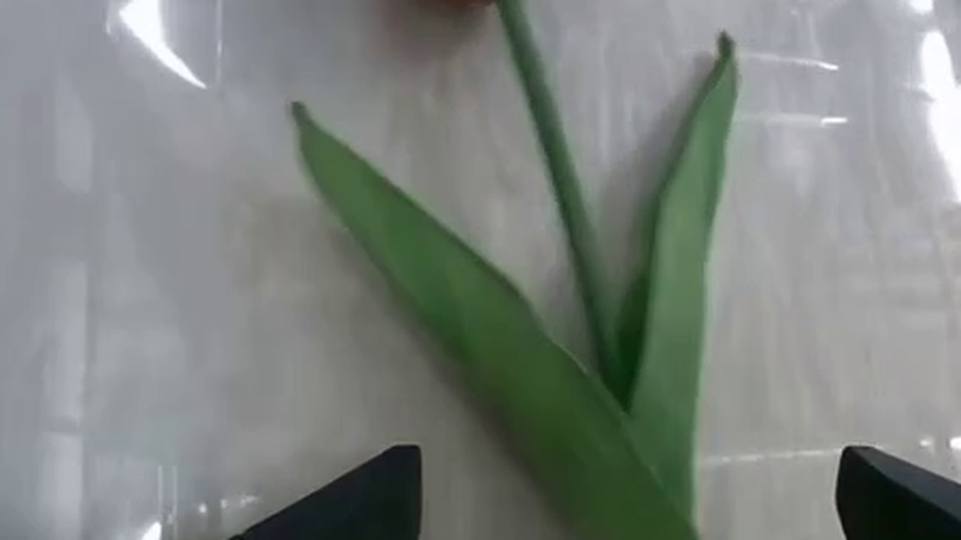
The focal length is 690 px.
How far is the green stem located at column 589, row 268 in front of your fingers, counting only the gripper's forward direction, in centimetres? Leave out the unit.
2.1

